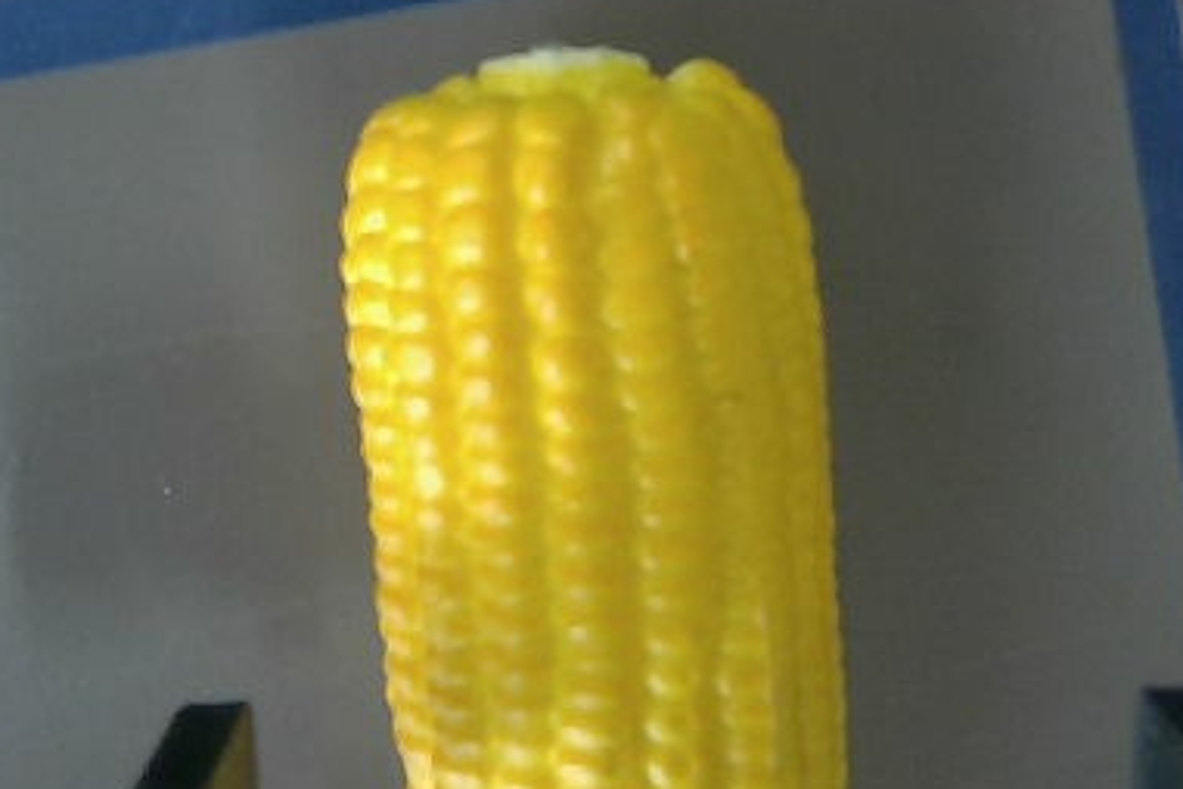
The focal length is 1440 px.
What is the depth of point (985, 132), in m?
0.192
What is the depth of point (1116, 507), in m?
0.199
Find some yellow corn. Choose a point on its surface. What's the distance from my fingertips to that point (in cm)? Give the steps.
Where the fingertips would meet: at (681, 729), depth ≈ 16.0 cm
Yellow corn: at (585, 330), depth ≈ 13.7 cm
Forward = object depth - fingertip depth = 13.7 - 16.0 = -2.3 cm
Right of the fingertips ≈ -1.1 cm
Down from the fingertips ≈ -4.6 cm
Total distance = √(forward² + right² + down²) = √((-2.3)² + (-1.1)² + (-4.6)²) = 5.3 cm
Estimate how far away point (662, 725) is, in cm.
14.1
